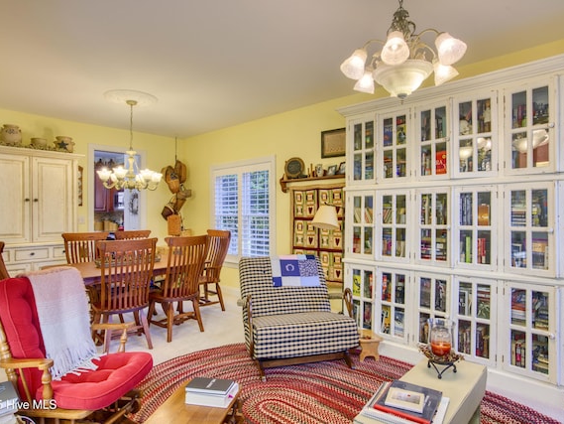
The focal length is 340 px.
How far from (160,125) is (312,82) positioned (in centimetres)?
280

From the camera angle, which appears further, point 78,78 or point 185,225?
point 185,225

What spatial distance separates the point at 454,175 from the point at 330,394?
1.99 metres

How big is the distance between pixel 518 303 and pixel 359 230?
56.1 inches

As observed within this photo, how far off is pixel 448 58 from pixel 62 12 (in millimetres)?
2428

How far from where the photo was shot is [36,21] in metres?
2.35

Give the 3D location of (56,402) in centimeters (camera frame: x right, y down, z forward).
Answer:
(-111, 94, 166)

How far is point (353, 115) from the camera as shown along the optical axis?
3.44m

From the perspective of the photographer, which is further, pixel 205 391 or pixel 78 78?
pixel 78 78

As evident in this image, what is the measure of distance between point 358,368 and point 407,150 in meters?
1.97

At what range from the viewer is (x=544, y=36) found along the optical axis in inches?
102

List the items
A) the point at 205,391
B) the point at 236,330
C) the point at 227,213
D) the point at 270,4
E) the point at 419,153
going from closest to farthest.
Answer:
the point at 205,391 → the point at 270,4 → the point at 419,153 → the point at 236,330 → the point at 227,213

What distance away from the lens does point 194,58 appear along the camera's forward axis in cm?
294

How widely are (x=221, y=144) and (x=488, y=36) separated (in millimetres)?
3960

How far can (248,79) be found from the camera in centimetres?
343

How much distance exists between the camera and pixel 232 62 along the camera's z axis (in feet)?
9.88

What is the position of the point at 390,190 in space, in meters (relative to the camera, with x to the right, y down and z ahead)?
(1.02, -0.21, 3.18)

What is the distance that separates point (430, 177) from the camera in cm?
295

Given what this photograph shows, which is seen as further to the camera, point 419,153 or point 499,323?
point 419,153

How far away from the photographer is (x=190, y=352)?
3211mm

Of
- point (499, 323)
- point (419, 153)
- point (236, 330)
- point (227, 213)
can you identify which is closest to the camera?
point (499, 323)

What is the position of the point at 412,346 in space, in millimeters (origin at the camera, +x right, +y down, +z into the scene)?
(1178, 1205, 3028)

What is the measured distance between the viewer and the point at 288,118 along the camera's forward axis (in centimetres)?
458
